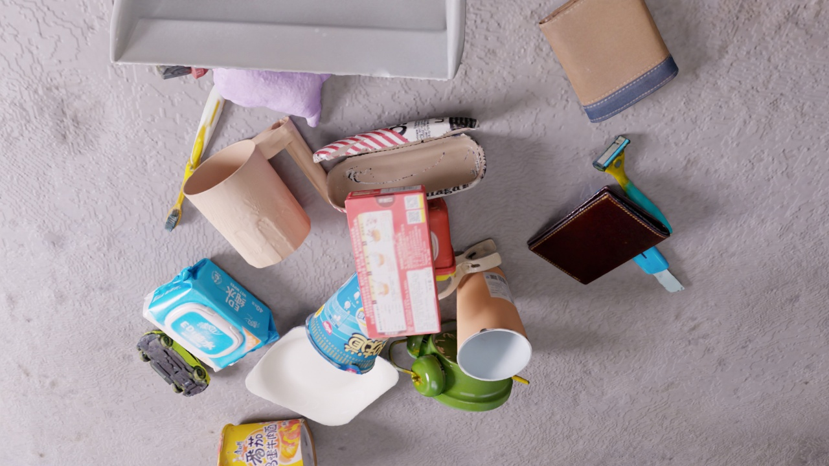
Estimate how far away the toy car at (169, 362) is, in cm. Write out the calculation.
Edges: (144, 334), (202, 391)
True span ~ 10.5 cm
Apparent span = sqrt((202 - 144)**2 + (391 - 334)**2) = 81 px
Focal length ~ 590 px
Distance from the camera = focal length * true span / apparent span = 590 * 10.5 / 81 = 76.5 cm
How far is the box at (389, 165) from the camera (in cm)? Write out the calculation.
Edges: (326, 179), (482, 148)
True span ~ 15.5 cm
Apparent span = sqrt((482 - 326)**2 + (179 - 148)**2) = 159 px
Distance from the camera = focal length * true span / apparent span = 590 * 15.5 / 159 = 57.5 cm
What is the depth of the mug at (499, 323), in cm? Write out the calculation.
Edges: (496, 266), (496, 381)
True span ~ 12.8 cm
Apparent span = 381 - 266 = 115 px
Distance from the camera = focal length * true span / apparent span = 590 * 12.8 / 115 = 65.7 cm
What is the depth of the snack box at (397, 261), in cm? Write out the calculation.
Edges: (384, 189), (400, 336)
True span ~ 14.6 cm
Apparent span = sqrt((400 - 384)**2 + (336 - 189)**2) = 148 px
Distance from the camera = focal length * true span / apparent span = 590 * 14.6 / 148 = 58.2 cm
